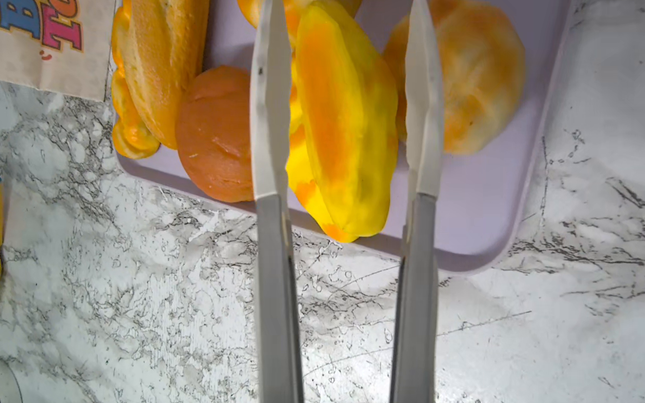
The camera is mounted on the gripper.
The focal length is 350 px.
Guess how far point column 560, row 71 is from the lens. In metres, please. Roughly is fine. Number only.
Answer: 0.19
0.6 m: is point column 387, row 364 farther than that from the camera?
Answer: No
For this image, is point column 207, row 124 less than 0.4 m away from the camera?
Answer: Yes
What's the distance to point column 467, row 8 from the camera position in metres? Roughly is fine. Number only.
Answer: 0.18
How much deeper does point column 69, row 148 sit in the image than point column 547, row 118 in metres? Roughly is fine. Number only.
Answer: 0.26
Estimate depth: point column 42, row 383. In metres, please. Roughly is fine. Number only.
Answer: 0.51
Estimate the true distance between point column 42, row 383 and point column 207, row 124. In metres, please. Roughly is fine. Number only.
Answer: 0.50
